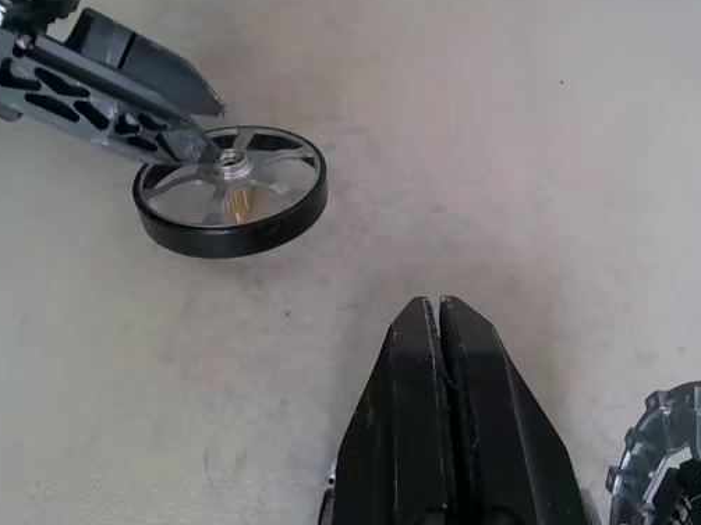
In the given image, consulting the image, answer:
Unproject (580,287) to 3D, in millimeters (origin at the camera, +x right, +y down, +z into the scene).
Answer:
(108, 12, 255)

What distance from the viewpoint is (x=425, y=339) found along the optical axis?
0.082 m

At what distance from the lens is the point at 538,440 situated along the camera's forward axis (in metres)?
0.068

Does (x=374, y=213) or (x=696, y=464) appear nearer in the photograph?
(x=696, y=464)

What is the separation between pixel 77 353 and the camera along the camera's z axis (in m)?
0.232

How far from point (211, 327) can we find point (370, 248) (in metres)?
0.080

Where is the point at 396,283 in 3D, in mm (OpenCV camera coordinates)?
(21, 9, 253)

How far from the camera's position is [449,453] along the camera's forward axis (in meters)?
0.065

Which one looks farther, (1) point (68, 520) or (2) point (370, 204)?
(2) point (370, 204)

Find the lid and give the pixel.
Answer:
[230, 236]

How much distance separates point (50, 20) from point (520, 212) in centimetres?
21.5

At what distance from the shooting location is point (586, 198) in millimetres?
283

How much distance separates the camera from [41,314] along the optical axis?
9.43 inches

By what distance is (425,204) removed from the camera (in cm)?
27.6

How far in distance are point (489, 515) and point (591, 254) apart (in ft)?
0.758

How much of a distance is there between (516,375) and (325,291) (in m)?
0.176

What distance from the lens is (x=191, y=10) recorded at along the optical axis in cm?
34.0

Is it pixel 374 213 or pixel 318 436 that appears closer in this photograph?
pixel 318 436
